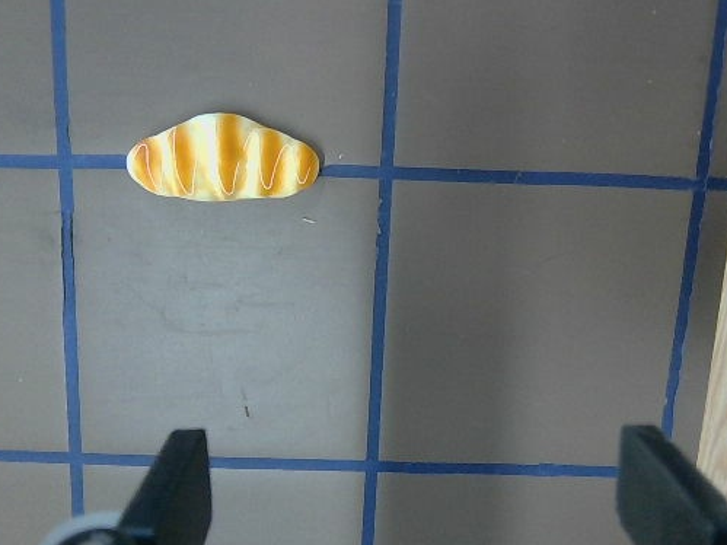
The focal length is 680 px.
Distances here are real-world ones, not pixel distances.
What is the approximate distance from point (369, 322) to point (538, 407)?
0.156 meters

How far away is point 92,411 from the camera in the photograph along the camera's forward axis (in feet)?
1.805

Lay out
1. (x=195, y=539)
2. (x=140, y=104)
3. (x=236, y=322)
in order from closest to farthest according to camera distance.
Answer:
(x=195, y=539), (x=140, y=104), (x=236, y=322)

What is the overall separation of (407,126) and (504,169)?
0.081 meters

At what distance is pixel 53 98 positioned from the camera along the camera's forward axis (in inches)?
19.77

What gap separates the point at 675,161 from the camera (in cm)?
52.0

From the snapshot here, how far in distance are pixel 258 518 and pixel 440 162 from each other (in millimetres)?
329

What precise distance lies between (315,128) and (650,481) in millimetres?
420

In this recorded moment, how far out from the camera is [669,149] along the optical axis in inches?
20.39

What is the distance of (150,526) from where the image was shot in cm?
10.8

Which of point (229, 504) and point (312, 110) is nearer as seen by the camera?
point (312, 110)

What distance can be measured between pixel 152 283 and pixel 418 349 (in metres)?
0.216

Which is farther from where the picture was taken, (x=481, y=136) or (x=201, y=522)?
(x=481, y=136)

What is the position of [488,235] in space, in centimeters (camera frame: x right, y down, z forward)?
(9.7, -2.9, 52.9)

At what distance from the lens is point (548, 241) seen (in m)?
0.530

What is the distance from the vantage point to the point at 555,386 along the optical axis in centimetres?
55.4

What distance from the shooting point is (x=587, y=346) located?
21.55 inches

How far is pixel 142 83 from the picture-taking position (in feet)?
1.645

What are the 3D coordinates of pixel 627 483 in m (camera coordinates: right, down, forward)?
(0.054, 0.043, 0.139)

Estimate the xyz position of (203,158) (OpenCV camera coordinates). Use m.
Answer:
(-0.115, -0.082, 0.489)

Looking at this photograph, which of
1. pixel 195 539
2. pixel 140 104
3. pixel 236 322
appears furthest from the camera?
pixel 236 322

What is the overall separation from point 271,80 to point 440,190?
5.90 inches

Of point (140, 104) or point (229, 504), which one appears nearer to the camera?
point (140, 104)
